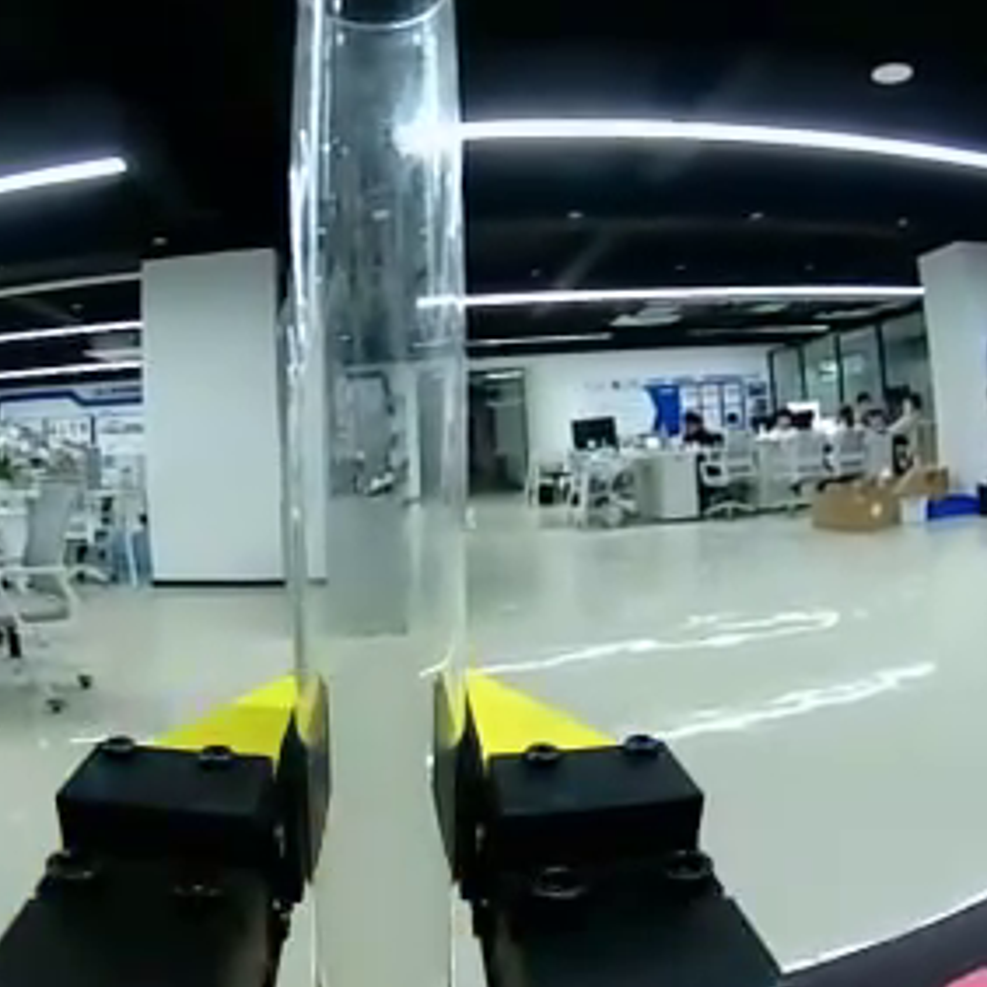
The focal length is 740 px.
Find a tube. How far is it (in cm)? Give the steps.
Position in the image: (372, 341)
Opposite edges: (288, 574), (463, 574)
Apparent size = 463 - 288 = 175 px
Physical size ≈ 2.4 cm
Distance = focal length * physical size / apparent size = 740 * 2.4 / 175 = 10.1 cm
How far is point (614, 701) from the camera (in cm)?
248.9
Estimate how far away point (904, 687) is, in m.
2.133
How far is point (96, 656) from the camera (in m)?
3.203
